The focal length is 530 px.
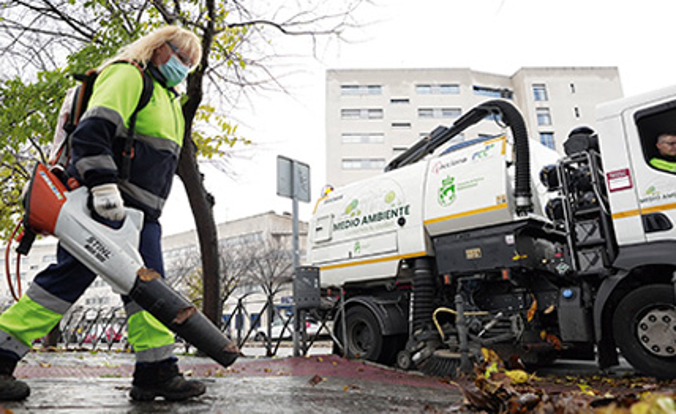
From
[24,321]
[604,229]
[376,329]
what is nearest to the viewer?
[24,321]

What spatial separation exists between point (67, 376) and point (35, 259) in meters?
72.3

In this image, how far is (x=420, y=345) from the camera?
680cm

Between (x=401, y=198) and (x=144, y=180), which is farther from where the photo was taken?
(x=401, y=198)

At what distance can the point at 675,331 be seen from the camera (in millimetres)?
5293

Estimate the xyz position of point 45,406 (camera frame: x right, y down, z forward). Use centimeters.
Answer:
(-145, 99, 248)

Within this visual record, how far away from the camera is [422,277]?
7222mm

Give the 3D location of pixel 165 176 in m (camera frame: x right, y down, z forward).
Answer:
(-1.10, -0.19, 3.25)

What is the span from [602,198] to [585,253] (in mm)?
660

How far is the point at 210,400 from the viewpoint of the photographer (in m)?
3.00

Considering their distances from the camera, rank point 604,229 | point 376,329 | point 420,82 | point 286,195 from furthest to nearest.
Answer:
point 420,82
point 286,195
point 376,329
point 604,229

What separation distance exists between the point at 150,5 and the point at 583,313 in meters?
7.46

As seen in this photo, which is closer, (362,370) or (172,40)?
(172,40)

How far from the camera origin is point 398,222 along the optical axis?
782 cm

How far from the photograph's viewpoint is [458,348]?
6.36m

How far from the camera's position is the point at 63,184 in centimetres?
291

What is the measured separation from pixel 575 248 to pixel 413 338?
7.32 ft

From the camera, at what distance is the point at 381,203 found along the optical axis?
8.19 metres

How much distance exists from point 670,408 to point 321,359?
744 centimetres

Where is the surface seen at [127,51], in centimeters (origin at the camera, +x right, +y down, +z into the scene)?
(-136, -99, 329)

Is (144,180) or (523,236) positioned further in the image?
(523,236)

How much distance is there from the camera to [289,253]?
35.9 metres

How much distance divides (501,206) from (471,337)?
1625mm
